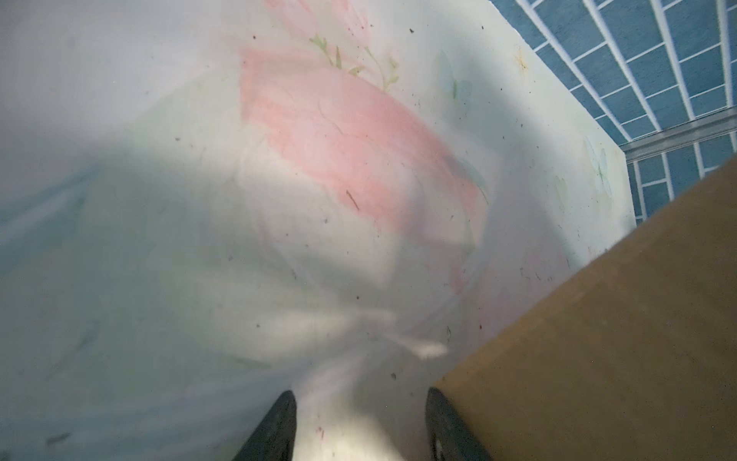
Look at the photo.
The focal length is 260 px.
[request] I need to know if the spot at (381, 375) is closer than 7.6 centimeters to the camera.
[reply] No
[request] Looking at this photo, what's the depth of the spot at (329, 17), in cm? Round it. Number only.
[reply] 14
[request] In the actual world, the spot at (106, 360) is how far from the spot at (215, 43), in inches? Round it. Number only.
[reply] 4
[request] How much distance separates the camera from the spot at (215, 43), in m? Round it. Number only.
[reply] 0.10
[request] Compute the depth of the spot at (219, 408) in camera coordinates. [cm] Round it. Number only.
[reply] 9
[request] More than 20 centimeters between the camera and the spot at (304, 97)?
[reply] No
